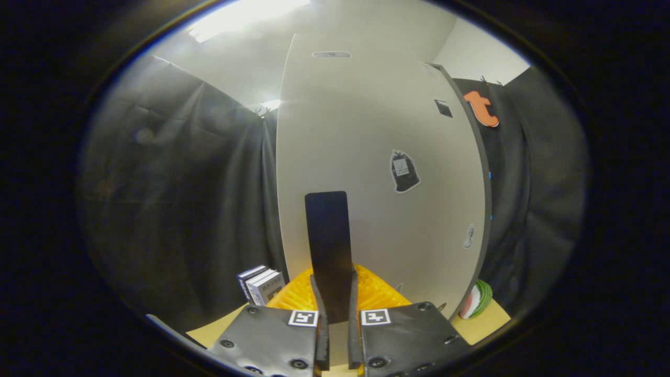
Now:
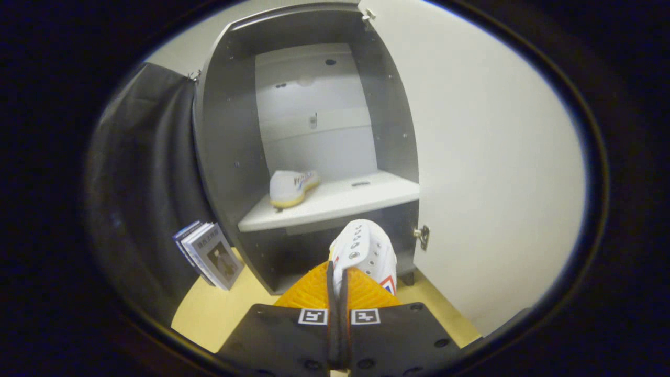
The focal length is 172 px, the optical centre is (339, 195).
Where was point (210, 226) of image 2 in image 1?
[275, 273]
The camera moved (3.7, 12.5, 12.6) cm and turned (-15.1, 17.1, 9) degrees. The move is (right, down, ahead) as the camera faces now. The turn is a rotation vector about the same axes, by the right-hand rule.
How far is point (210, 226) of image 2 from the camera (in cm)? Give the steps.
In image 1: (275, 273)
Lens distortion: too large to triangulate
Depth by eye ≈ 41.3 cm
